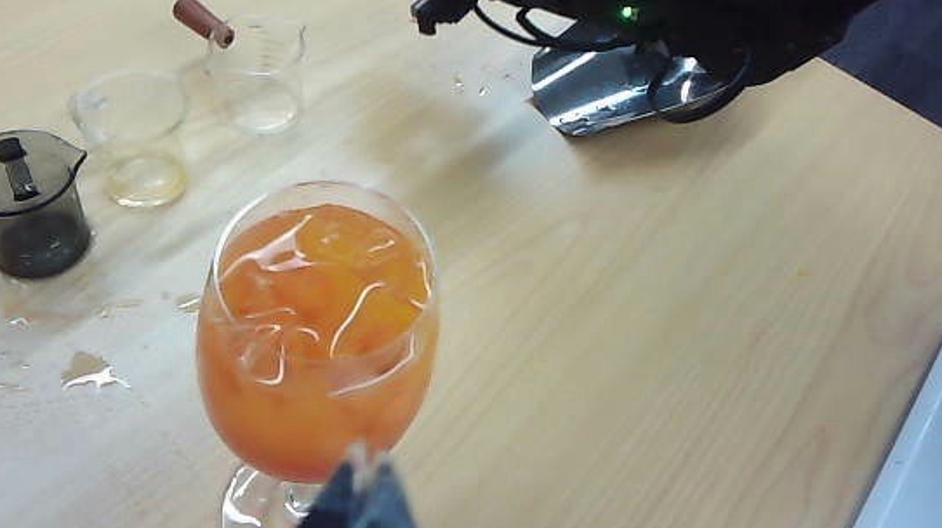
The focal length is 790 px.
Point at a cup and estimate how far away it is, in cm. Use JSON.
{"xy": [131, 113], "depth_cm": 48.6}
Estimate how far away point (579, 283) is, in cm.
48.7
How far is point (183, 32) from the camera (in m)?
0.588
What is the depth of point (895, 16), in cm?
224.1
